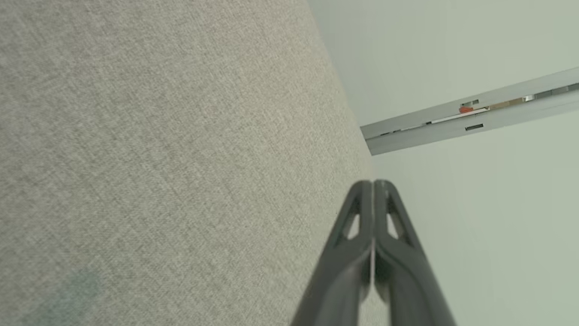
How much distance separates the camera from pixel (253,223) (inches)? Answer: Roughly 9.1 inches.
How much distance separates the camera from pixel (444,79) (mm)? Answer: Roughly 642 millimeters.
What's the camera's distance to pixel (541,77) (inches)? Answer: Roughly 22.6 inches.
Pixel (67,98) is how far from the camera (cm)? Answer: Roughly 16.2 centimeters.
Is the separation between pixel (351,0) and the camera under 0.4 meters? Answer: No.
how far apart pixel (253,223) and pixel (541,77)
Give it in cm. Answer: Roughly 60.8 centimeters.
